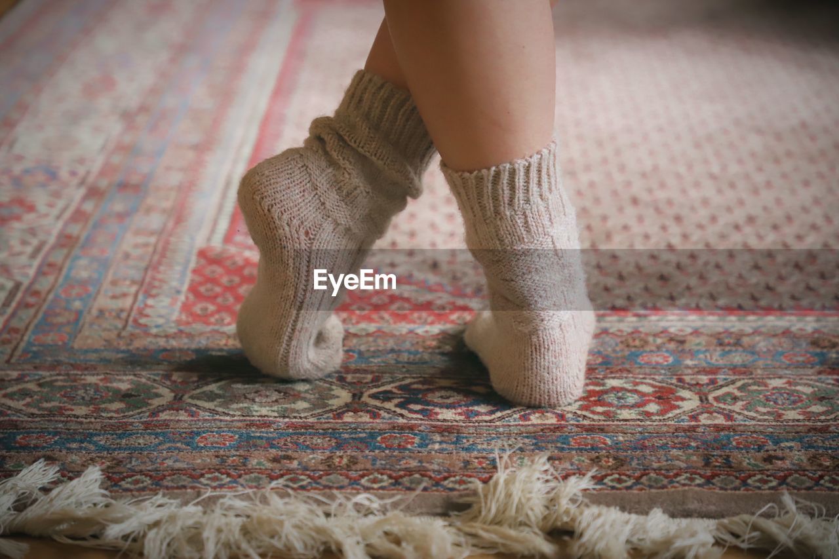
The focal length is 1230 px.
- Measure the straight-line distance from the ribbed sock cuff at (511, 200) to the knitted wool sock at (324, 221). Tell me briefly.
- Around 16.5 cm.
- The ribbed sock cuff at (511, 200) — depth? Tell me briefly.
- Looks like 98.3 cm.
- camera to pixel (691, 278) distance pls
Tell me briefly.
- Close to 131.8 cm.
